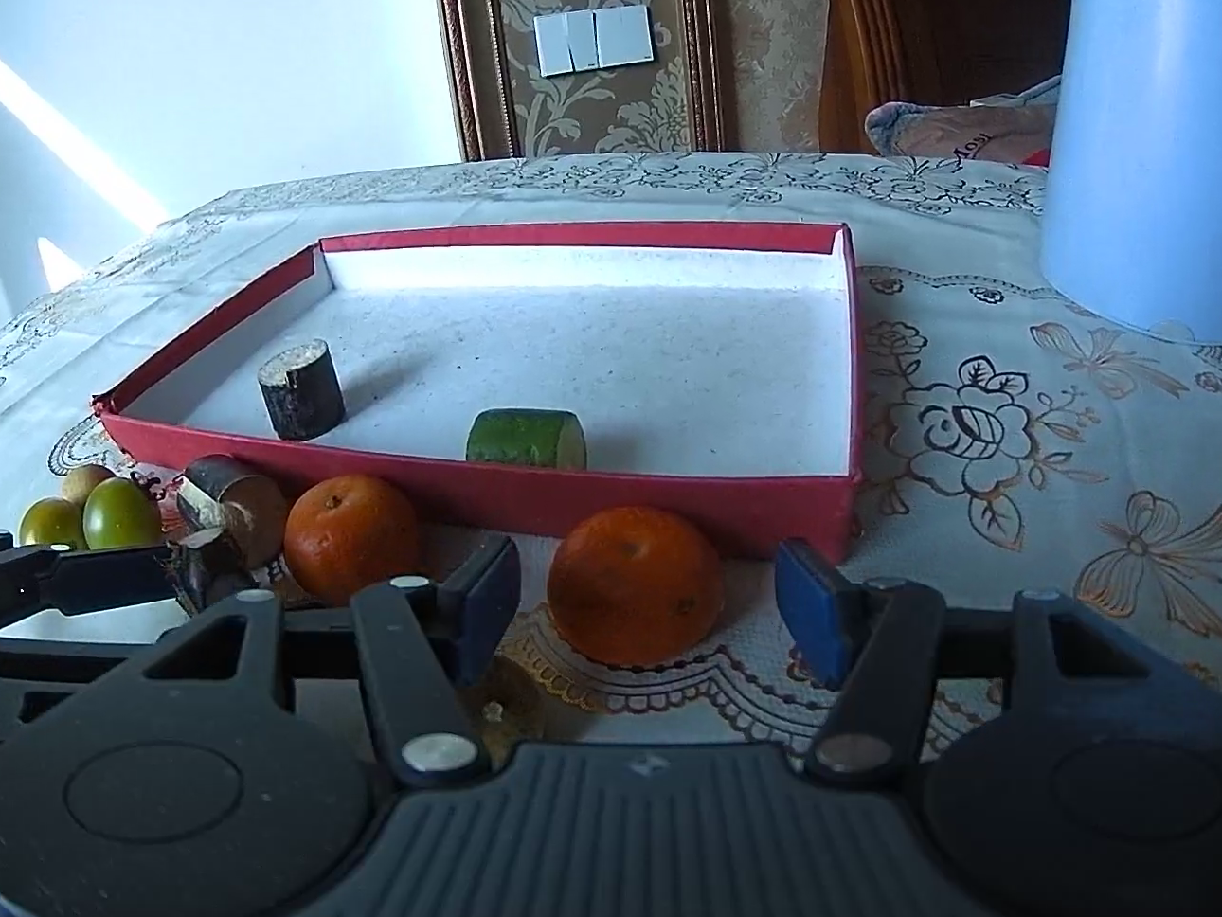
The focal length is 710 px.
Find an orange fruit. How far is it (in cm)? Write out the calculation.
Pixel: (633, 584)
Endpoints: (548, 586), (723, 586)
Size in the image = 723 − 548 = 175 px
Actual size ≈ 4.4 cm
Depth = focal length × actual size ÷ size in the image = 710 × 4.4 ÷ 175 = 17.9 cm
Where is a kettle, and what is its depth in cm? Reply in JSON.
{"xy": [1176, 182], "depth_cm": 25.6}
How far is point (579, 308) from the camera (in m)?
0.35
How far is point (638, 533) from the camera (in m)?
0.17
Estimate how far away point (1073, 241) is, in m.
0.32
